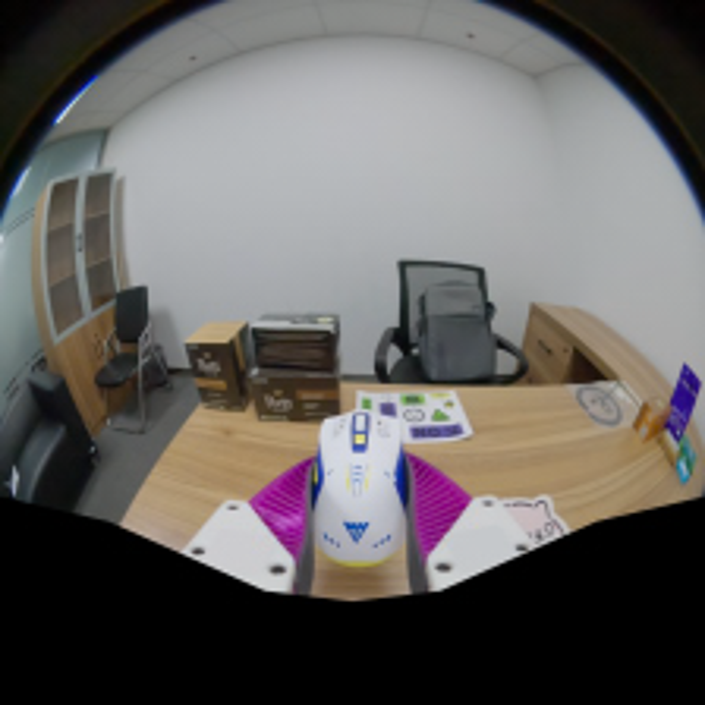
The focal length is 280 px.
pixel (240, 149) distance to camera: 125.0 cm.
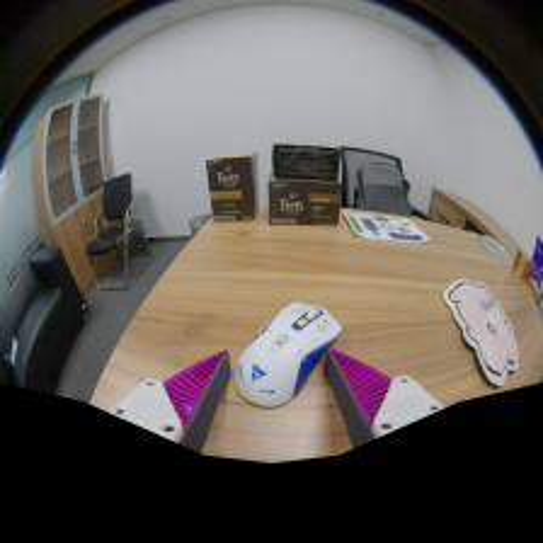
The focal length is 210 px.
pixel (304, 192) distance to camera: 43.3 cm.
